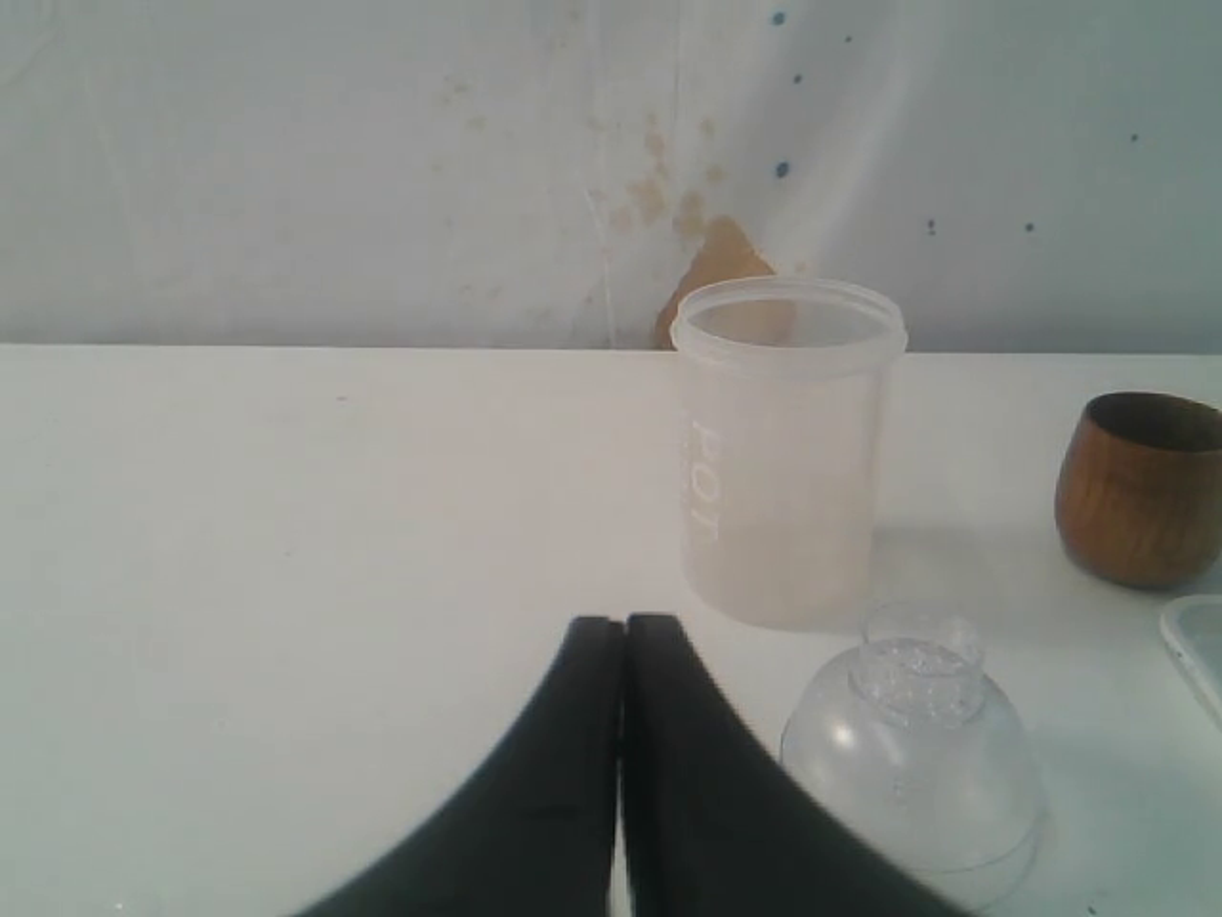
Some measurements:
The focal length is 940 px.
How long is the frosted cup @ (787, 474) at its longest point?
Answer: 163 mm
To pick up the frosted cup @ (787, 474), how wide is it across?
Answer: 85 mm
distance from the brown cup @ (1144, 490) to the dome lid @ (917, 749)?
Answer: 198 mm
